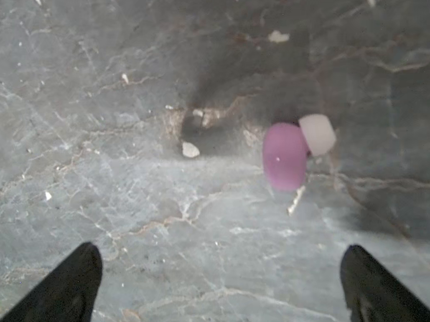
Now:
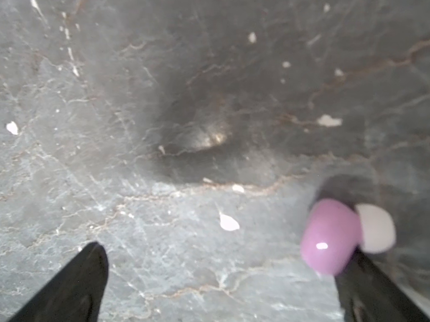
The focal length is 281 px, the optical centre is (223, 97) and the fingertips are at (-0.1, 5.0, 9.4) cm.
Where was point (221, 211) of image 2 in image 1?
[183, 138]
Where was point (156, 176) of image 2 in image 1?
[120, 107]
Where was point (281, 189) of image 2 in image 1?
[237, 110]
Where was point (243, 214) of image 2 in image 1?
[203, 139]
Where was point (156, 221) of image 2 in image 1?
[121, 155]
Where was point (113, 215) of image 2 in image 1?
[79, 153]
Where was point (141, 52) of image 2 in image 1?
out of view
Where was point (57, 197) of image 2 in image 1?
[22, 139]
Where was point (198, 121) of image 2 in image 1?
[160, 45]
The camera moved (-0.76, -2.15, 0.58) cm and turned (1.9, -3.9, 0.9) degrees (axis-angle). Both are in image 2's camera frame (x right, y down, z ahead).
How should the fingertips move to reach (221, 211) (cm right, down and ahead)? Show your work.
Match in image 1: (183, 138)
Lens distortion: small
Without the rotation = (183, 138) rotated by (-1.9, 3.9, -0.9) degrees = (203, 148)
Shift in y = 148 − 211 = -63 px
Pixels from centre = 148 − 97 = 51 px
Depth = (focal length × move down − pixels from centre × move ahead) / shift = (281 × (-2.15) − 51 × 0.58) / (-63) = (-604.15 − 29.58) / (-63) = -633.73 / (-63) = 10.1 cm
Right of the camera ≈ 0.0 cm
Down from the camera ≈ 3.9 cm
Offset = (right, down, depth) − fingertips = (0.0, 3.9, 10.1) − (-0.1, 5.0, 9.4) = (0.1, -1.1, 0.7) cm
Is that point where the fingertips would close? maybe
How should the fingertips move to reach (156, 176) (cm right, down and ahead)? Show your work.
Match in image 1: (120, 107)
Lens distortion: small, but non-square pixels can throw off triangulation
Depth ≈ 11.4 cm
Right of the camera ≈ -2.7 cm
Down from the camera ≈ 3.0 cm
Offset = (right, down, depth) − fingertips = (-2.7, 3.0, 11.4) − (-0.1, 5.0, 9.4) = (-2.6, -2.0, 2.0) cm
Is that point where the fingertips would close? no
